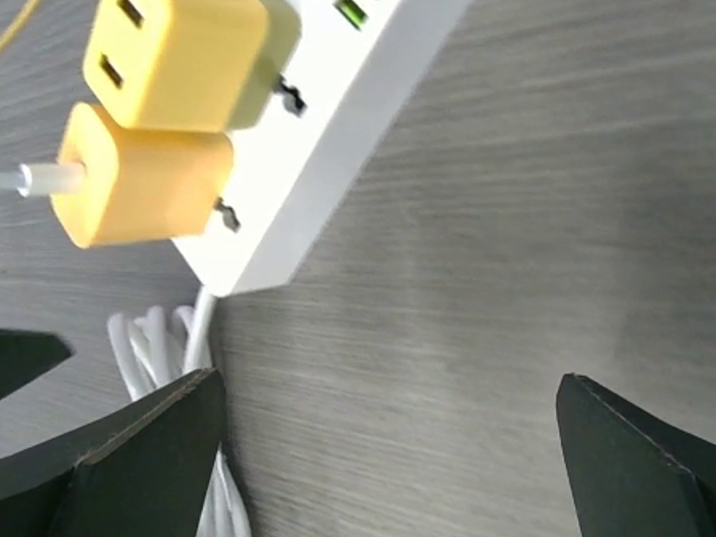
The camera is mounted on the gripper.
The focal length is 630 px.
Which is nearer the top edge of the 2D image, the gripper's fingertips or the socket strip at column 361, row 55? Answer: The socket strip at column 361, row 55.
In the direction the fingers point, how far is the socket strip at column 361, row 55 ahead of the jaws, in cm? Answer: 7.9
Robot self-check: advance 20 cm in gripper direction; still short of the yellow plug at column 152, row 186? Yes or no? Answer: No.
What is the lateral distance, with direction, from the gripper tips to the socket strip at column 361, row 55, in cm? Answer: 0.8 to the left
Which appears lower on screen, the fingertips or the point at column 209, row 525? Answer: The point at column 209, row 525.
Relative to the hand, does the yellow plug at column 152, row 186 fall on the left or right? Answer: left
